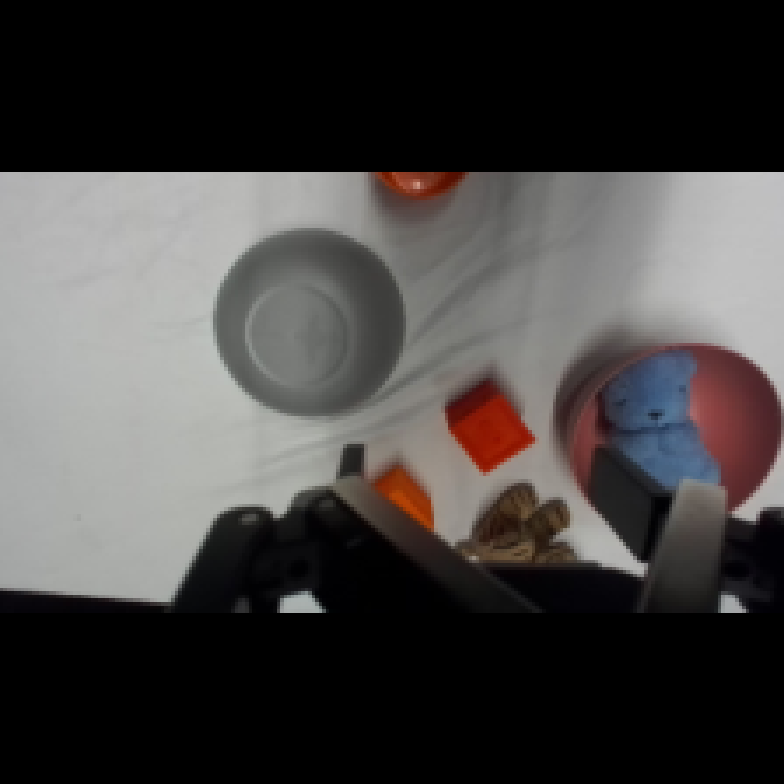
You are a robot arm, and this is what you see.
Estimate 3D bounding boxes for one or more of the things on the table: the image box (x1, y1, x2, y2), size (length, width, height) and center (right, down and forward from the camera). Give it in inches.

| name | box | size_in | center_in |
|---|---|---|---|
| gray bowl | [214, 228, 406, 416] | [6.1, 6.1, 2.6] | [-2.7, -2.3, 14.7] |
| orange block | [448, 382, 536, 472] | [2.6, 2.2, 2.0] | [3.5, 1.2, 15.9] |

